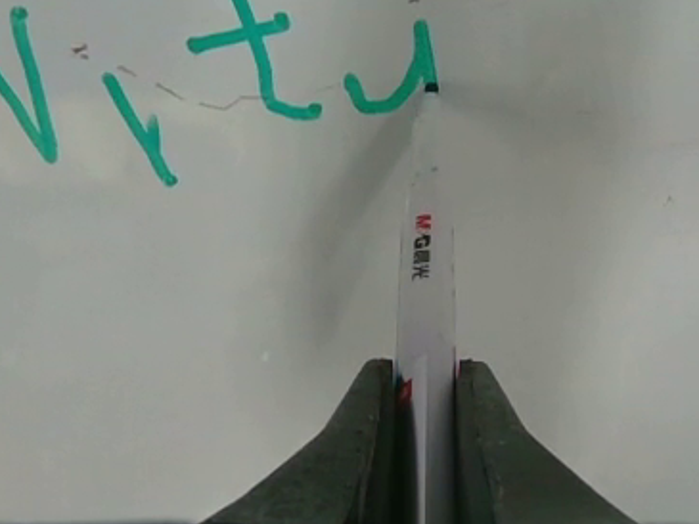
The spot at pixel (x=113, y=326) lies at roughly 224 mm from the camera.
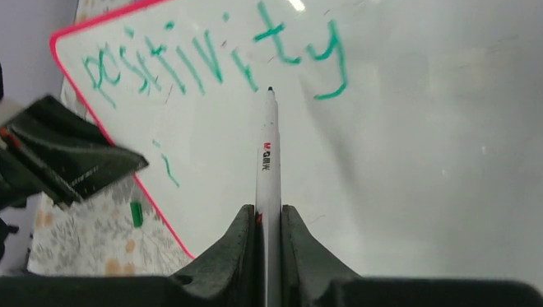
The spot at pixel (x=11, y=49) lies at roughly 732 mm from the camera.
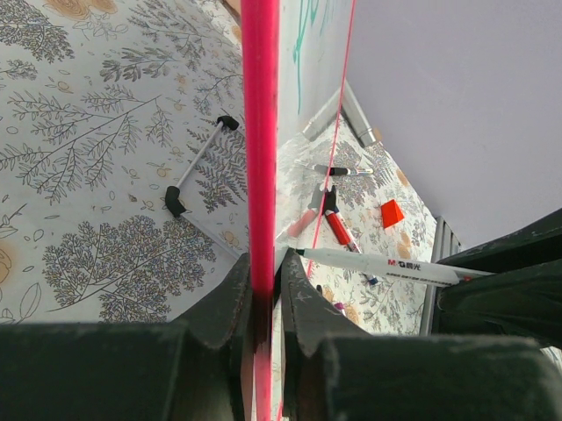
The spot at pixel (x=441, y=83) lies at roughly 717 mm from the camera.
